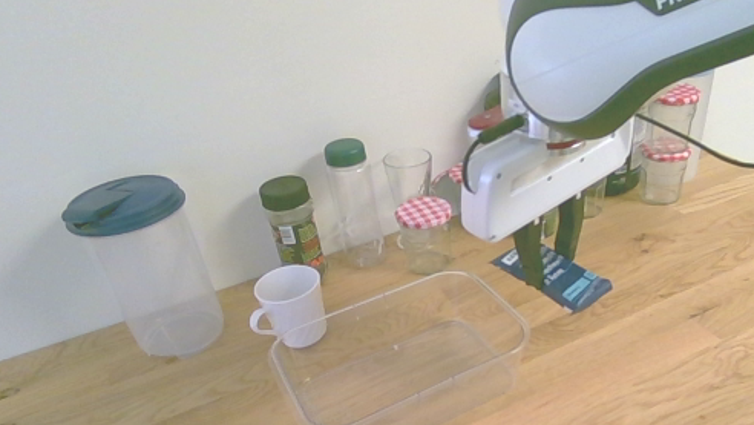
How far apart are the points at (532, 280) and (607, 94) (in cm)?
29.4
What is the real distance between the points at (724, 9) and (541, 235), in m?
0.301
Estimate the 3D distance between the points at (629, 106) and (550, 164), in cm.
18.7
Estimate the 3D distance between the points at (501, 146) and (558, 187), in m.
0.080
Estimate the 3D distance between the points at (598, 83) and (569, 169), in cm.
21.0
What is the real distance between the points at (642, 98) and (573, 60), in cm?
4.4
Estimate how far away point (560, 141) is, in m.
0.493
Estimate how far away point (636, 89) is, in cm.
33.1
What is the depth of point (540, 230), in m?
0.569
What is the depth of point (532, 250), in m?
0.579
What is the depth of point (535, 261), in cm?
58.7
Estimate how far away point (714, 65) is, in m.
0.306
